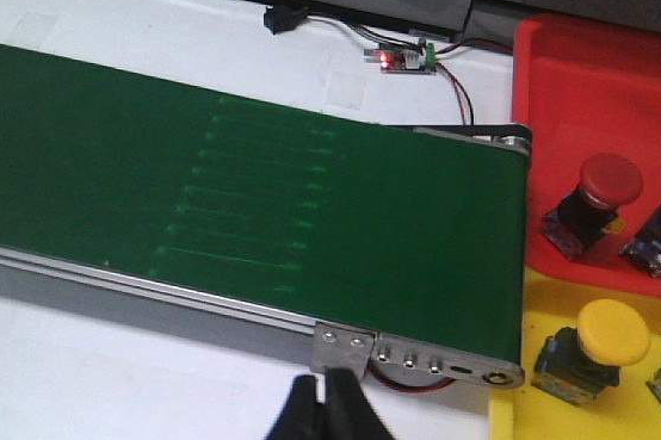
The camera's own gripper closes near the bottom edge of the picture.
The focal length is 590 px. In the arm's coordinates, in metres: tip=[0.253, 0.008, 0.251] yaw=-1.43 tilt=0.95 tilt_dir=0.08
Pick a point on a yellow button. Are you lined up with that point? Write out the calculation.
Yellow button: at (612, 330)
Going straight down, the gripper lands: below the image
Error right in the image ≈ 0.163 m
Error up in the image ≈ 0.101 m
Image right, in the arm's axes = (cos(yaw), sin(yaw)) = (cos(-1.43), sin(-1.43)) = (0.140, -0.990)
Image up, in the arm's axes = (-sin(yaw), cos(yaw)) = (0.990, 0.140)
Move = error right × image right + error up × image up = 0.163 × (0.140, -0.990) + 0.101 × (0.990, 0.140) = (0.123, -0.147) m
New position = tip + move = (0.253, 0.008) + (0.123, -0.147) = (0.376, -0.139) m
Distance to move = √(0.123² + (-0.147)²) = 0.192 m
Lined up (within 0.02 m)? 0.192 ≥ 0.02, so no
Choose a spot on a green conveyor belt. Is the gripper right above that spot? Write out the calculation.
Green conveyor belt: at (387, 229)
Going straight down, the gripper lands: below the image
Error right in the image ≈ 0.049 m
Error up in the image ≈ 0.168 m
Image right, in the arm's axes = (cos(yaw), sin(yaw)) = (cos(-1.43), sin(-1.43)) = (0.140, -0.990)
Image up, in the arm's axes = (-sin(yaw), cos(yaw)) = (0.990, 0.140)
Move = error right × image right + error up × image up = 0.049 × (0.140, -0.990) + 0.168 × (0.990, 0.140) = (0.173, -0.025) m
New position = tip + move = (0.253, 0.008) + (0.173, -0.025) = (0.426, -0.017) m
Distance to move = √(0.173² + (-0.025)²) = 0.175 m
Lined up (within 0.02 m)? 0.175 ≥ 0.02, so no
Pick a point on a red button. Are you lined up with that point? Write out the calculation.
Red button: at (610, 179)
Going straight down, the gripper lands: below the image
Error right in the image ≈ 0.186 m
Error up in the image ≈ 0.200 m
Image right, in the arm's axes = (cos(yaw), sin(yaw)) = (cos(-1.43), sin(-1.43)) = (0.140, -0.990)
Image up, in the arm's axes = (-sin(yaw), cos(yaw)) = (0.990, 0.140)
Move = error right × image right + error up × image up = 0.186 × (0.140, -0.990) + 0.200 × (0.990, 0.140) = (0.224, -0.156) m
New position = tip + move = (0.253, 0.008) + (0.224, -0.156) = (0.477, -0.148) m
Distance to move = √(0.224² + (-0.156)²) = 0.273 m
Lined up (within 0.02 m)? 0.273 ≥ 0.02, so no
